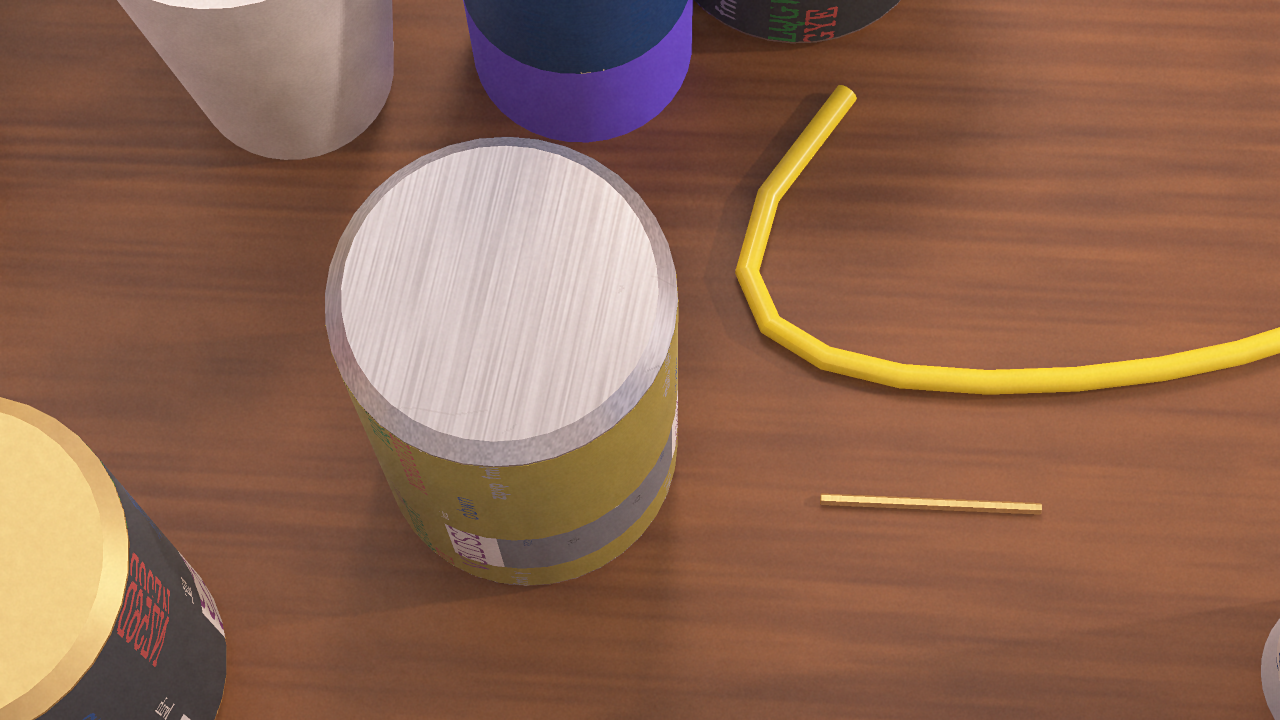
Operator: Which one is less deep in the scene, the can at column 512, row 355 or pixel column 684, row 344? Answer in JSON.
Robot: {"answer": "can at column 512, row 355"}
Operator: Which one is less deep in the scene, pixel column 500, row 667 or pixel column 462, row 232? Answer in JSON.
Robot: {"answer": "pixel column 462, row 232"}
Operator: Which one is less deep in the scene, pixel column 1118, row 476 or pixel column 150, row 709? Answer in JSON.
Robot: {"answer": "pixel column 150, row 709"}
